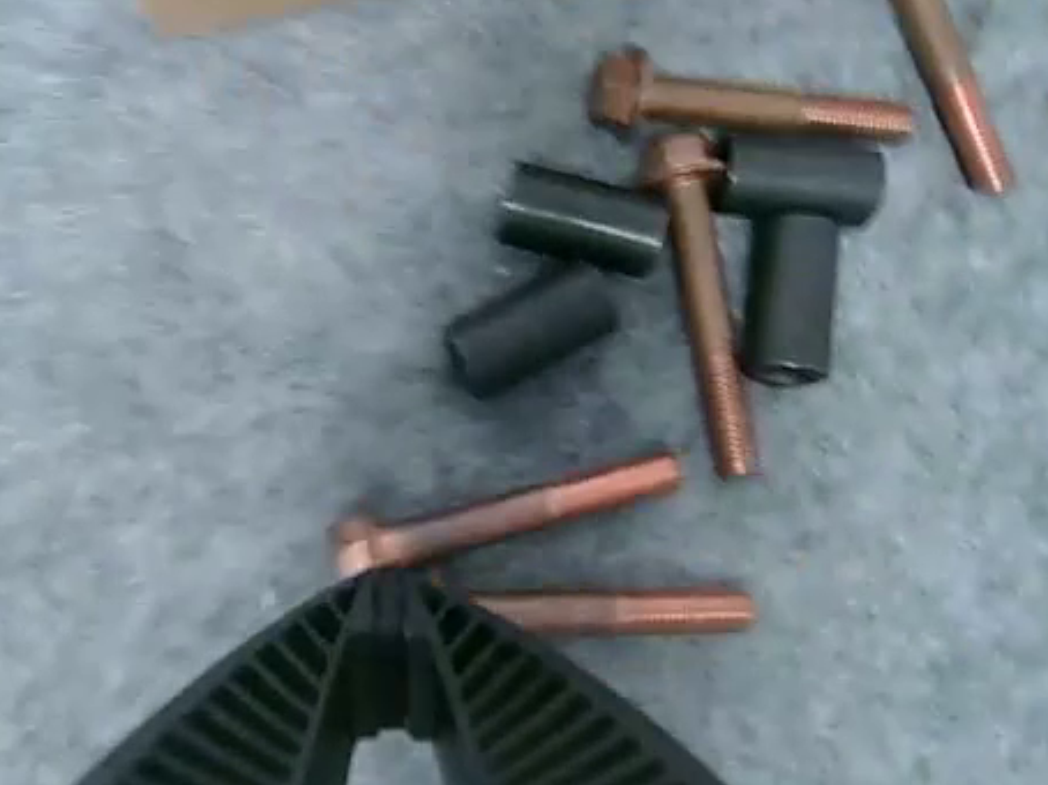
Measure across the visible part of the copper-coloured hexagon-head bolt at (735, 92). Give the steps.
Physical size: about 6.9 cm
Endpoints: (592, 86), (887, 99)
Apparent size = sqrt((887 - 592)^2 + (99 - 86)^2) = 295 px
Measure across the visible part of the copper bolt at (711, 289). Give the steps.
Physical size: about 7.5 cm
Endpoints: (672, 134), (758, 472)
Apparent size = sqrt((758 - 672)^2 + (472 - 134)^2) = 349 px
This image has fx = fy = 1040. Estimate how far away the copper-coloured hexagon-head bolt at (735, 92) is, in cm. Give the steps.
Depth = focal length * physical size / apparent size = 1040 * 6.9 / 295 = 24.3 cm
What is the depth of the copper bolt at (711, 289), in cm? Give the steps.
Depth = focal length * physical size / apparent size = 1040 * 7.5 / 349 = 22.3 cm
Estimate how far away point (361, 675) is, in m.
0.12
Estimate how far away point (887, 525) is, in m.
0.23
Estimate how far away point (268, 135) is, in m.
0.24
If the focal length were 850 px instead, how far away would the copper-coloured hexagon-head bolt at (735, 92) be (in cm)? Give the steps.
Depth = focal length * physical size / apparent size = 850 * 6.9 / 295 = 19.9 cm
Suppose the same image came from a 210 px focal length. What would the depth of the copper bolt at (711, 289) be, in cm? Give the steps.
Depth = focal length * physical size / apparent size = 210 * 7.5 / 349 = 4.5 cm
